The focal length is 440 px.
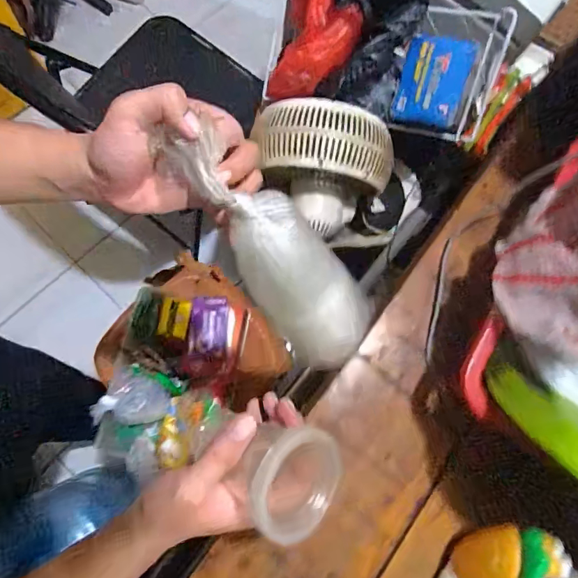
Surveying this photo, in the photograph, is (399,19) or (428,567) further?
(399,19)

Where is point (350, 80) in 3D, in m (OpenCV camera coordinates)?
(0.088, -0.299, 0.632)

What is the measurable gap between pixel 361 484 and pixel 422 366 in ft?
0.453

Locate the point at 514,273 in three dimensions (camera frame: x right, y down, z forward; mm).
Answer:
(197, -13, 386)

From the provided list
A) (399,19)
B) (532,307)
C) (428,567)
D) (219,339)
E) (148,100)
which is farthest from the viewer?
(219,339)

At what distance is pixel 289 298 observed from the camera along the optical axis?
0.357 meters

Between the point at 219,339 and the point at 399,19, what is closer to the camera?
the point at 399,19

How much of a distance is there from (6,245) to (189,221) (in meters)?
0.578

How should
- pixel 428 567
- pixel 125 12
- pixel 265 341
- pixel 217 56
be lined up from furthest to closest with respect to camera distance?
pixel 125 12 > pixel 217 56 > pixel 265 341 > pixel 428 567

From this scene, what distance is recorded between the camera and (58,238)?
1408mm

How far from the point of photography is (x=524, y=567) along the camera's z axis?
13.70 inches

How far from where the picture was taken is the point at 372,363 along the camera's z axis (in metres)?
0.475

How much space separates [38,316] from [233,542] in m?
1.217

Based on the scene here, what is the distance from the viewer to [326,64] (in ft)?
2.106

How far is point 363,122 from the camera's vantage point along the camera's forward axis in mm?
652

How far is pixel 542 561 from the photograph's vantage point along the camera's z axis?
0.339 m

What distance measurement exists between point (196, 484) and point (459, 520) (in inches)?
11.60

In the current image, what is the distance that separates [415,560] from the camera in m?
0.432

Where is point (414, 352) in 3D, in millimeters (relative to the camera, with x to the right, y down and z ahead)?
(138, 70, 484)

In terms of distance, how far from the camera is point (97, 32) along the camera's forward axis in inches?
67.48

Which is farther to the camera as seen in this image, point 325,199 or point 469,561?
point 325,199

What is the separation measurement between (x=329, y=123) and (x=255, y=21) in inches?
57.70

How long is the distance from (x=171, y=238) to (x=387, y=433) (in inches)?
43.58
